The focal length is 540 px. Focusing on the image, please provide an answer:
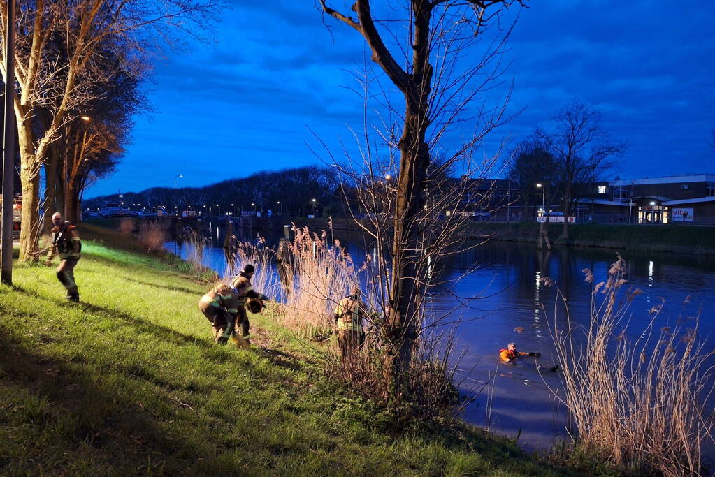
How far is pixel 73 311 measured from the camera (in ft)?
23.5

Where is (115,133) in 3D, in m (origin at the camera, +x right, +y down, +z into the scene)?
(-12.12, -5.29, 26.88)

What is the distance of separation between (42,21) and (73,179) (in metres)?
18.8

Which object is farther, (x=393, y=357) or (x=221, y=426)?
(x=393, y=357)

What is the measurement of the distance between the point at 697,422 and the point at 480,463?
279 centimetres

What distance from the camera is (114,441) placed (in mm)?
3879

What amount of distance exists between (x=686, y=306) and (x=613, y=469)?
552 inches

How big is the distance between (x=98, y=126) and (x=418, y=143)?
23216mm

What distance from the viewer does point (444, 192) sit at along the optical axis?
18.1 feet

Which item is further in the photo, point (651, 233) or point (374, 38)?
point (651, 233)

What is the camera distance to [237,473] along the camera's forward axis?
3828 millimetres

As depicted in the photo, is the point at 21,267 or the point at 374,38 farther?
the point at 21,267

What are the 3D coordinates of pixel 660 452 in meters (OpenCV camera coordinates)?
(3.27, 2.30, 5.78)

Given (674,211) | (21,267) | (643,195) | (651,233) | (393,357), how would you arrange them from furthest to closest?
(643,195)
(674,211)
(651,233)
(21,267)
(393,357)

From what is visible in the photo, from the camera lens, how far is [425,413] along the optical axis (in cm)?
564

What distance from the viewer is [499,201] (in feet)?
20.1

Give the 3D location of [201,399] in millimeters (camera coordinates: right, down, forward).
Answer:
(-1469, 1522, 5055)

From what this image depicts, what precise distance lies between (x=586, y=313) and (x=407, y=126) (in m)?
13.2

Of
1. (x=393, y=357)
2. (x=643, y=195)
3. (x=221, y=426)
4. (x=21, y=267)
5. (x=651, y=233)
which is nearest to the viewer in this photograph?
(x=221, y=426)

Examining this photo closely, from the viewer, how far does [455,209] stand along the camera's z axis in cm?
534

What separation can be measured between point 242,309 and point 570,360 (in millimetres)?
6722

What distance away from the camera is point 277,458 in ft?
13.9

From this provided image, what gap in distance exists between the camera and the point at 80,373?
16.5 feet
